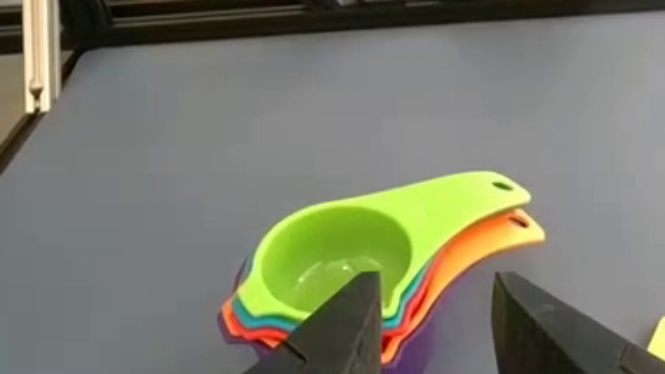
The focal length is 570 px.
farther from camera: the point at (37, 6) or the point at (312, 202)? point at (37, 6)
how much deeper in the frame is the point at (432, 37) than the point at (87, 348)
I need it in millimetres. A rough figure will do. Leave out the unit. 214
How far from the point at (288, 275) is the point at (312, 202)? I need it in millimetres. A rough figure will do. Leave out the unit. 117
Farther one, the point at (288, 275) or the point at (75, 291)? point at (75, 291)
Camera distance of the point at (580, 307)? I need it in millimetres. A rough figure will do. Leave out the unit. 262
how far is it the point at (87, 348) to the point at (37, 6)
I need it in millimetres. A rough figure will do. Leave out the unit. 331
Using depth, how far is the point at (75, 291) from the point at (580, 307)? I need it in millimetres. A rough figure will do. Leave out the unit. 257
